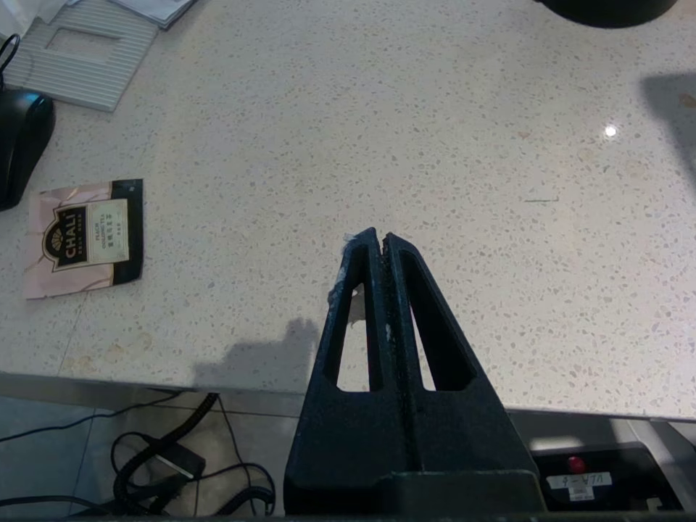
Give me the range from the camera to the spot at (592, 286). ~34.1 centimetres
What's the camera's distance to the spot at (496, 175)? ~37.5 centimetres
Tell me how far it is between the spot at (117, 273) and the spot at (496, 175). ~30.9 centimetres
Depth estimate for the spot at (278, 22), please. ~44.7 centimetres
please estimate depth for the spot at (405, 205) ~37.1 centimetres
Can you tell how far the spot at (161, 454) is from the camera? ~113.2 centimetres
